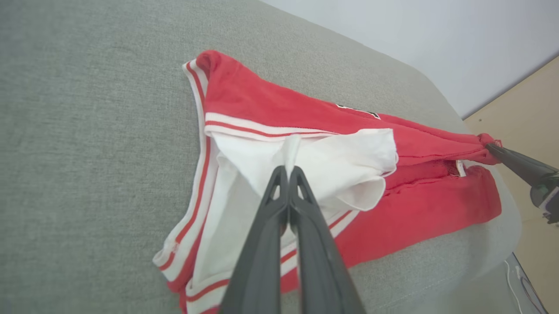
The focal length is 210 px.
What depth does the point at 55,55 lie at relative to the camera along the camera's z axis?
0.14 metres

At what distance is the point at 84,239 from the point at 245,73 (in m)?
0.16

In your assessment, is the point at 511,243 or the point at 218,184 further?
the point at 511,243

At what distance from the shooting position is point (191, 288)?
0.12m

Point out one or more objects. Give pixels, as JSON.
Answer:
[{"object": "white panel", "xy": [305, 162]}]

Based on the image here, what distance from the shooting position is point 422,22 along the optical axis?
2.105 ft

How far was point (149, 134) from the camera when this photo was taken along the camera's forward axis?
0.477ft

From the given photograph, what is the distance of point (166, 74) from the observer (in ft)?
0.56

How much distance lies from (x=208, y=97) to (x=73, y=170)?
97 mm

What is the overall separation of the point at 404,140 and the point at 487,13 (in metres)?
0.82

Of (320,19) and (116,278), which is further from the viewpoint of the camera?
(320,19)

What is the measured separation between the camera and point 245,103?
0.17 meters

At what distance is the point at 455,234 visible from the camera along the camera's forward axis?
0.903 ft

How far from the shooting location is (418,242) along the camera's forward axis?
0.23m

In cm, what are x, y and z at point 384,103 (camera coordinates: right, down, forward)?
(16.6, -10.0, 33.3)

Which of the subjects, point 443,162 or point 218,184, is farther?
point 443,162

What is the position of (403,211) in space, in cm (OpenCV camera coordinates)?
(13.6, 5.1, 23.1)

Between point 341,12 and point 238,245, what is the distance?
67.6 centimetres
